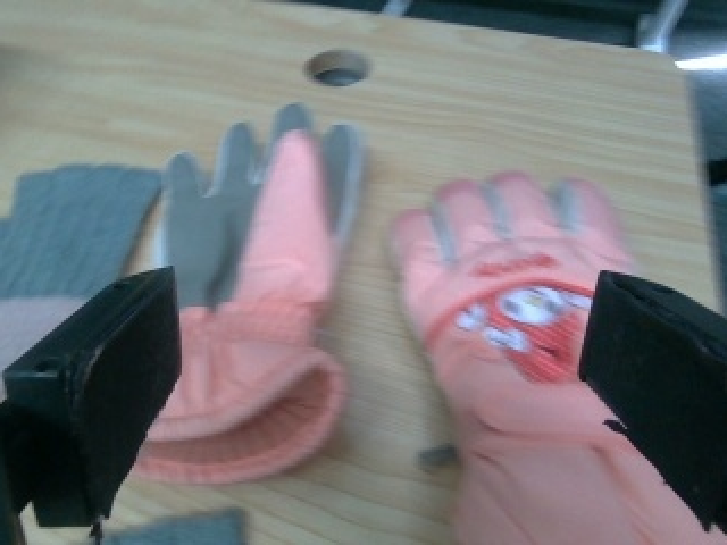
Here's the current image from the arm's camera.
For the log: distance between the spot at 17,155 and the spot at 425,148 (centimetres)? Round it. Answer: ~28 centimetres
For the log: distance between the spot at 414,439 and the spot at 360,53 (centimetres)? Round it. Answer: ~30 centimetres
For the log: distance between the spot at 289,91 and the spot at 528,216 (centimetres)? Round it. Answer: ~21 centimetres
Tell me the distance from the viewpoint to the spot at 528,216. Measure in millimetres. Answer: It's about 235 millimetres away.
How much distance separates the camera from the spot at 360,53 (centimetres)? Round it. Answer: 39 centimetres.
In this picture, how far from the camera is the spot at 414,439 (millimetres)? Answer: Roughly 217 millimetres from the viewpoint.
